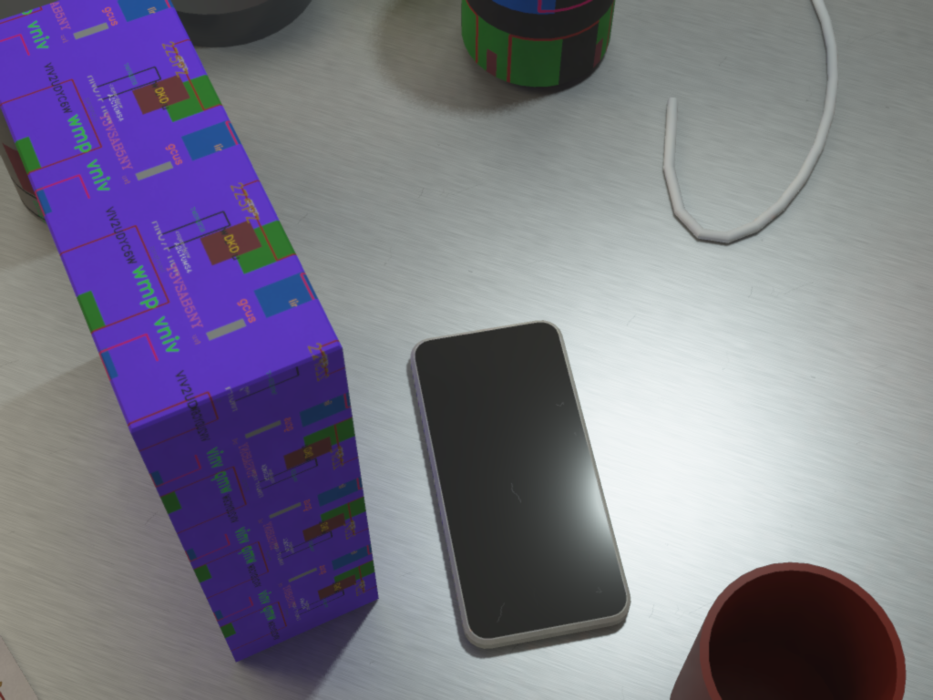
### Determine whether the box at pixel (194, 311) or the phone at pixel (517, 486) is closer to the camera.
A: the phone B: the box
B

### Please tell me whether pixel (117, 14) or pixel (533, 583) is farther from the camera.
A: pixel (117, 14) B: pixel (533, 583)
B

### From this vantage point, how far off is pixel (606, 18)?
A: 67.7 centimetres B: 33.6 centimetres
A

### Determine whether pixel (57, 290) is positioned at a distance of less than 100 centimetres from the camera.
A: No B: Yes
B

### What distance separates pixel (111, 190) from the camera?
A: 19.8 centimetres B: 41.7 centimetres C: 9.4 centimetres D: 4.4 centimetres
B

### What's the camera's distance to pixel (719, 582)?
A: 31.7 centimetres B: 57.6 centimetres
B

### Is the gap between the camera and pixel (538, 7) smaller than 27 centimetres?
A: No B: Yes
A

